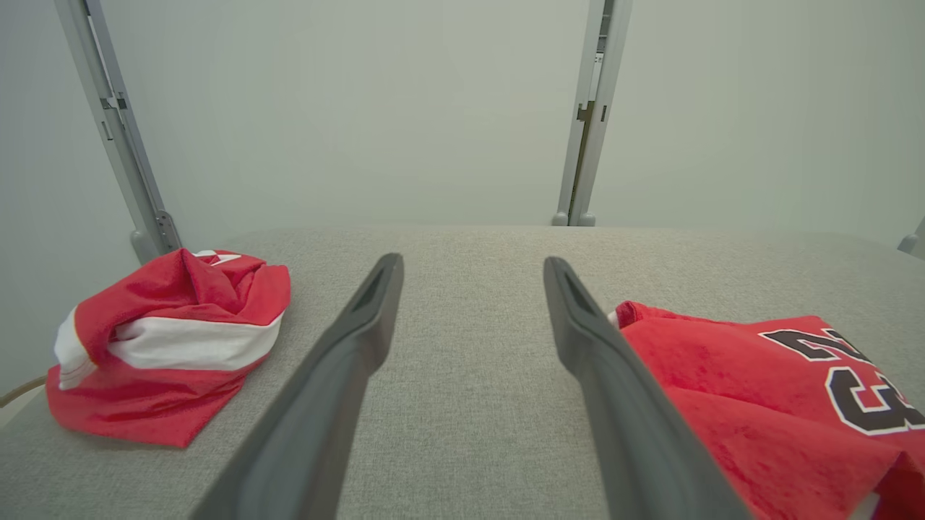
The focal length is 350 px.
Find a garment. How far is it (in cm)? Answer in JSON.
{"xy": [162, 341], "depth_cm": 21.1}
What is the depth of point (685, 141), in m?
0.82
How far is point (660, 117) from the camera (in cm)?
79.8
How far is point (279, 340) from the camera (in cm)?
29.1
